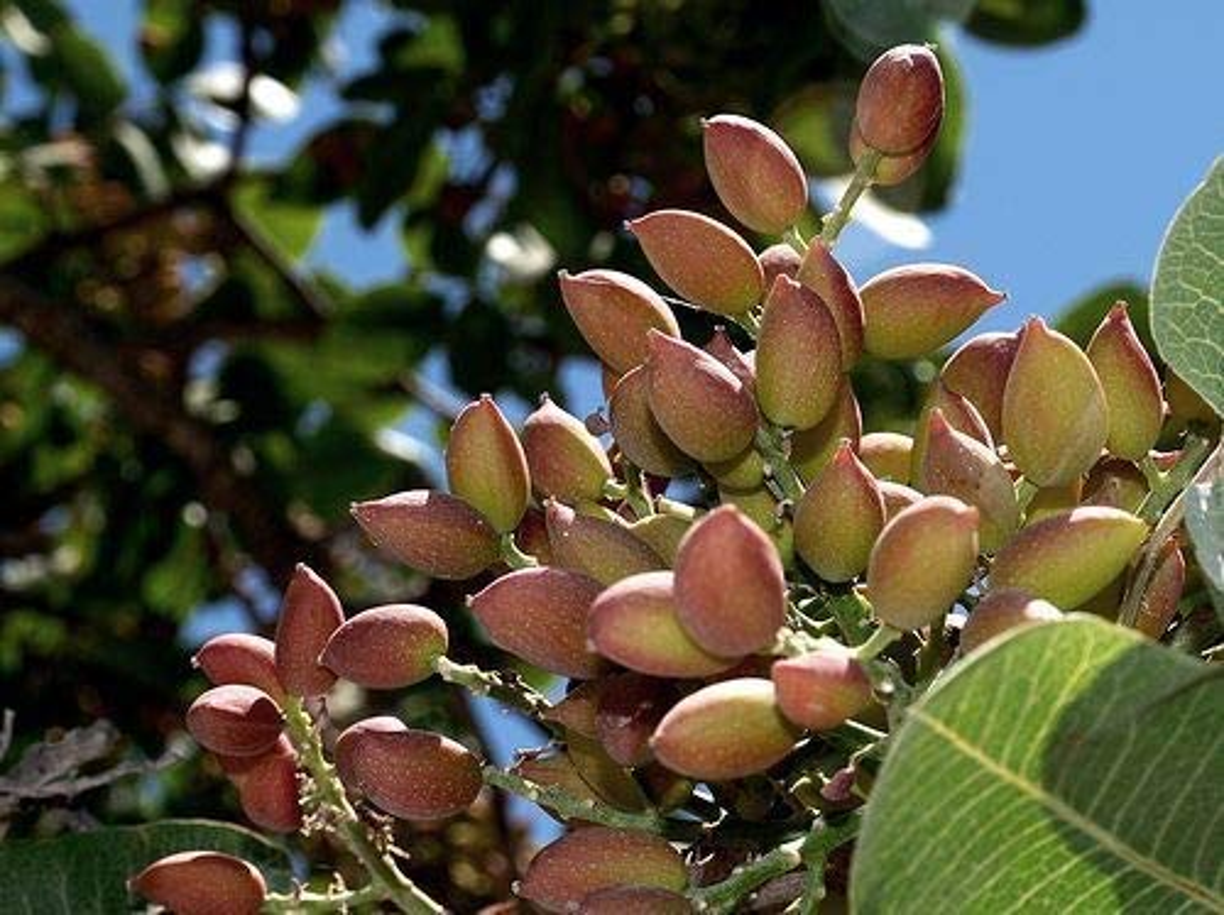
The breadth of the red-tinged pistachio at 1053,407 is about 1.4 cm.
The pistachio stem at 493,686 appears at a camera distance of 48.5 cm.
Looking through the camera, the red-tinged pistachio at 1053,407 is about 47.1 cm away.
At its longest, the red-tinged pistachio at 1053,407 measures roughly 2.2 cm.
